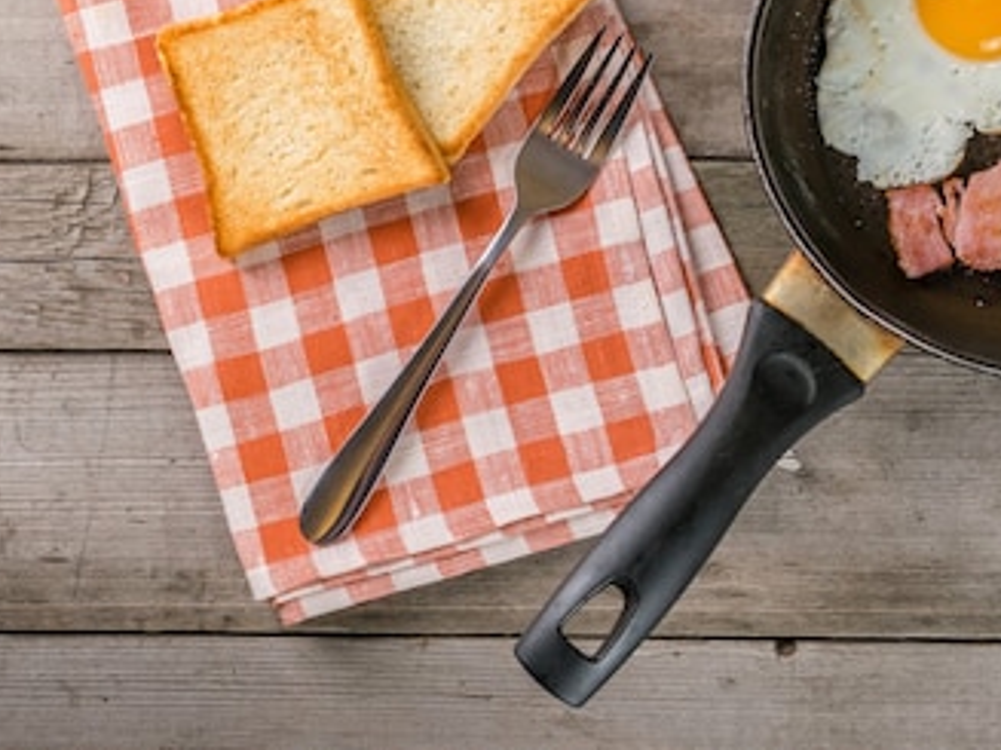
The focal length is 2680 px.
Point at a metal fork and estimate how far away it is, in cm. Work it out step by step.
Position in the image: (534, 194)
Edge pixels: (307, 537), (632, 47)
Size in the image = sqrt((632 - 307)^2 + (537 - 47)^2) = 588 px
Physical size ≈ 19.4 cm
Depth = focal length * physical size / size in the image = 2680 * 19.4 / 588 = 88.4 cm
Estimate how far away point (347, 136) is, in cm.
88.9
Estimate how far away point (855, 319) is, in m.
0.832
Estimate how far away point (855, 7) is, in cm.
87.5
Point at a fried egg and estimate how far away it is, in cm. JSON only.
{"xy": [978, 32], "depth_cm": 87.0}
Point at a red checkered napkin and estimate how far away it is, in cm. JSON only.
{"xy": [396, 264], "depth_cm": 90.3}
